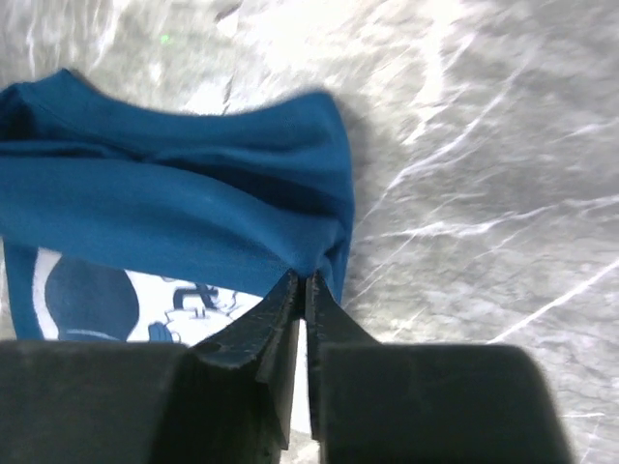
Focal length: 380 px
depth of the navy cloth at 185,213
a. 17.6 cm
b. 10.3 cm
a
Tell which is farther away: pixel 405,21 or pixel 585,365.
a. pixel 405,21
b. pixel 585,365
b
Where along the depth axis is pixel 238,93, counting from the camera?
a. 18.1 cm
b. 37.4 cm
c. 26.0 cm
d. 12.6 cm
a
